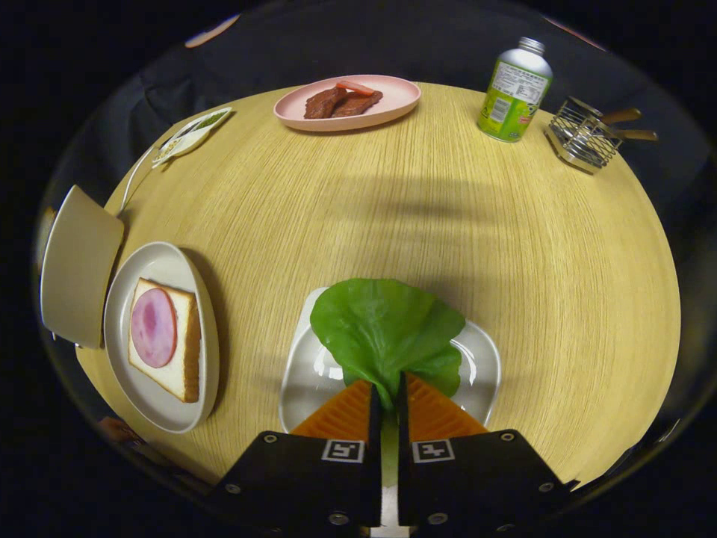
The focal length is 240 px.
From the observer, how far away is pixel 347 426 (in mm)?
82

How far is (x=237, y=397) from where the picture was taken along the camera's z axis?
0.515 ft

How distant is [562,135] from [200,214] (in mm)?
462

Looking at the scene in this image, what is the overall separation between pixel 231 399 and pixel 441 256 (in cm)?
22.0

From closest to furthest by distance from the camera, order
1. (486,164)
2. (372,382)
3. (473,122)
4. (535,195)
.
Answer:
(372,382)
(535,195)
(486,164)
(473,122)

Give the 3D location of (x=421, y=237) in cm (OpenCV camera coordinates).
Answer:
(4.9, -2.9, 18.7)

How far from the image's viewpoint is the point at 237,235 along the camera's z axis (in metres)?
0.215

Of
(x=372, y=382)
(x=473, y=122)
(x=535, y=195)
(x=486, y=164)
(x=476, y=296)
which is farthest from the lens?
(x=473, y=122)

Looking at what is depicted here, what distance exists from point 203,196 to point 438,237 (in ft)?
0.905

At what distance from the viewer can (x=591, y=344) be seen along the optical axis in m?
0.126

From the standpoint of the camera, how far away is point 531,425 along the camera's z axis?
0.116m

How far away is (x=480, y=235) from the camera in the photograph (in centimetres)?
18.0

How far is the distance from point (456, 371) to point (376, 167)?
0.214 metres

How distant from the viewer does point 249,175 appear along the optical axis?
0.247 metres

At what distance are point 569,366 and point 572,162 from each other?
10.72 inches

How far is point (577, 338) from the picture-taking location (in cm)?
13.1

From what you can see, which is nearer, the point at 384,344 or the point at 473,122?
the point at 384,344

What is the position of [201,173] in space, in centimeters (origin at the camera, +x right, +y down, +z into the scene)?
(-22.9, -15.5, 27.0)

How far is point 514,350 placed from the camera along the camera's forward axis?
0.142m

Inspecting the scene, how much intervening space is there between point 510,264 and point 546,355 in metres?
0.089

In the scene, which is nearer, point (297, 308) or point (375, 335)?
point (375, 335)

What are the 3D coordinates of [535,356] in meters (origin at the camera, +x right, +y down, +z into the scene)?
(0.130, 0.075, 0.136)

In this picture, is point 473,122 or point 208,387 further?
point 473,122
